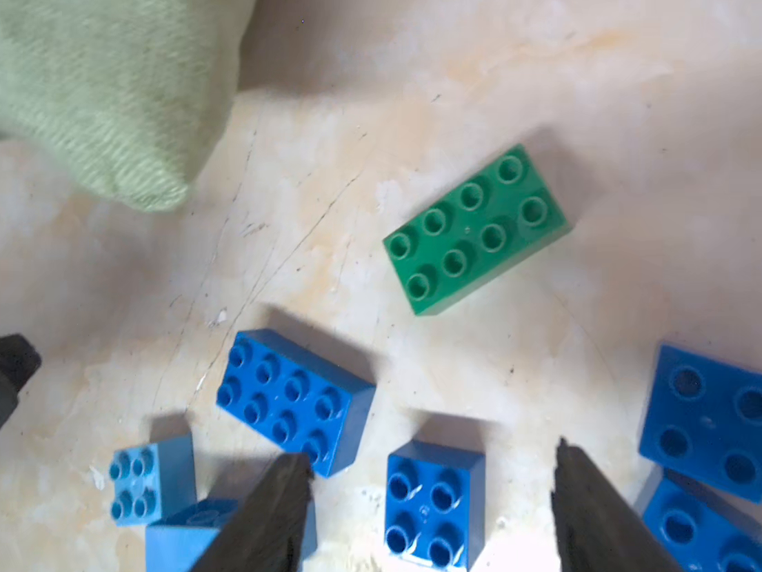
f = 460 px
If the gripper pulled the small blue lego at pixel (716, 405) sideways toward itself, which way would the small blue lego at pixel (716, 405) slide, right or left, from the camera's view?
left
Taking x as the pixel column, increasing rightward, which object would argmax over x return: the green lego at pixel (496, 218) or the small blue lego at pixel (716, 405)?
the small blue lego
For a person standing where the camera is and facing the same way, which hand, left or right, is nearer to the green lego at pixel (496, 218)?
right
